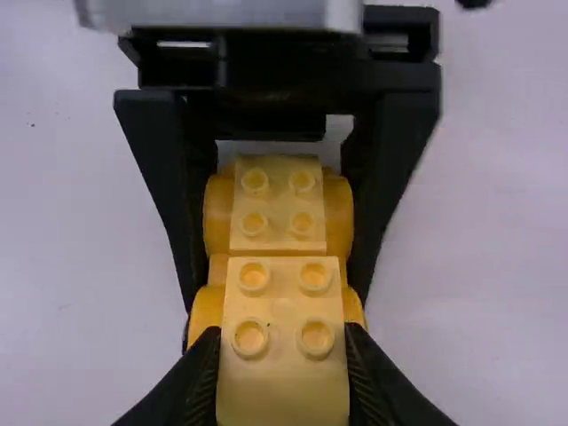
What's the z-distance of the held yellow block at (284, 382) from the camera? 8.5 centimeters or so.
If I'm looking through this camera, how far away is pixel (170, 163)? Somewhere near 10.8 centimeters.
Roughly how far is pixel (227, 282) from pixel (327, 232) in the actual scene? About 4.0 centimeters apart.
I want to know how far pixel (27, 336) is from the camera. Looks like 13.4 centimeters.
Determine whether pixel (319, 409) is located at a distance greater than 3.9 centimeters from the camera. Yes.
